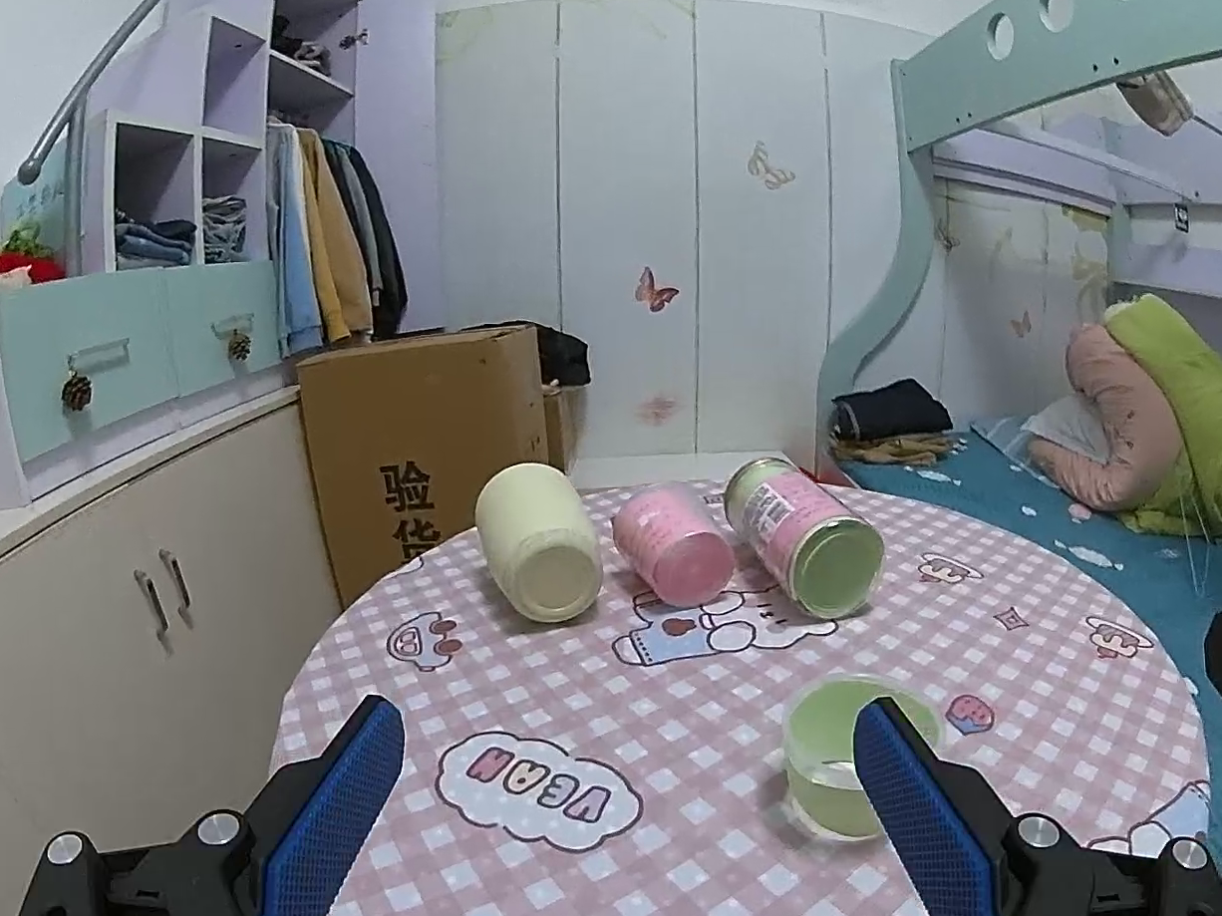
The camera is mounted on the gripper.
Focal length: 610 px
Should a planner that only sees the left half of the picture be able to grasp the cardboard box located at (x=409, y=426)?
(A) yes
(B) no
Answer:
(A) yes
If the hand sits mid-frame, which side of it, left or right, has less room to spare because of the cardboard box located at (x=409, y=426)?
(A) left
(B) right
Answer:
(A) left
